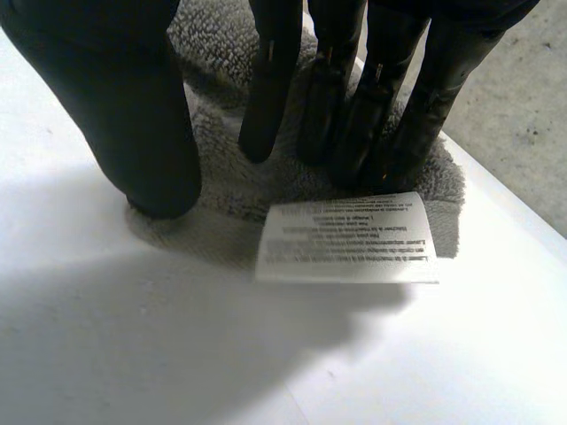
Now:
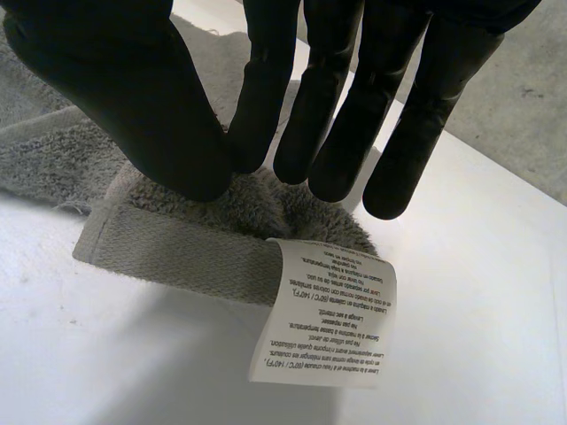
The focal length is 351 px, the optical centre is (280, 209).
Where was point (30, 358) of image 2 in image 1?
out of view
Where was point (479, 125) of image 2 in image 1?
out of view
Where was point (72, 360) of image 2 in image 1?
out of view
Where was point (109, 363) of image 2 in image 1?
out of view
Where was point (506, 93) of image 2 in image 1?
out of view
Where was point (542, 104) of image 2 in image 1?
out of view
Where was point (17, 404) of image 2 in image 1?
out of view
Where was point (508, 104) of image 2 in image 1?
out of view
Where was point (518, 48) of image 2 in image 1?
out of view
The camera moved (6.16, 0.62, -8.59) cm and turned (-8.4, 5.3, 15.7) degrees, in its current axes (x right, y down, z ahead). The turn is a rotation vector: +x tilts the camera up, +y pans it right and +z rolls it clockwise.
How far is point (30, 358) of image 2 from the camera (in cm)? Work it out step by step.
In image 1: out of view, so can't triangulate
Depth by eye ≈ 12.7 cm
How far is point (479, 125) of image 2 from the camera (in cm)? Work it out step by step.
In image 1: out of view, so can't triangulate
Depth by eye ≈ 55.8 cm
